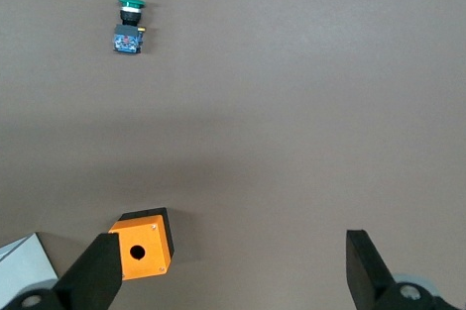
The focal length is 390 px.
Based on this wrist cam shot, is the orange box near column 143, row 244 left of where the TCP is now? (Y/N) Y
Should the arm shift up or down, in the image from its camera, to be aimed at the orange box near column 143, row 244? down
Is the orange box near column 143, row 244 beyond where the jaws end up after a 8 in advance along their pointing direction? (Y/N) Y
